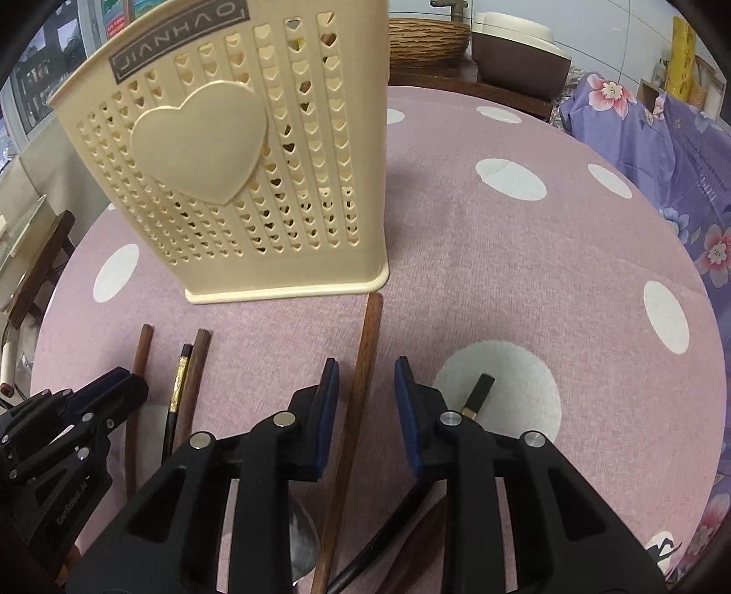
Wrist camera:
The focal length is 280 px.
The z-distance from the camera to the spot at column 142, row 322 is 15 centimeters.
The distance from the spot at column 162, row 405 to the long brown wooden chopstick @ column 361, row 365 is 12 centimeters.
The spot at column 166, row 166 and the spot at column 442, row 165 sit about 22 centimeters from each other.
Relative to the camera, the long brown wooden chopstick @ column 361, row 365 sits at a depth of 13 centimeters.
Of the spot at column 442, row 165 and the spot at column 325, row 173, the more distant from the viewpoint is the spot at column 442, row 165.
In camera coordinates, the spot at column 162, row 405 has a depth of 12 centimeters.
